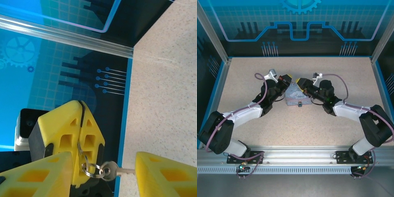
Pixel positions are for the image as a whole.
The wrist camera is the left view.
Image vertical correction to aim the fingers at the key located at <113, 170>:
down
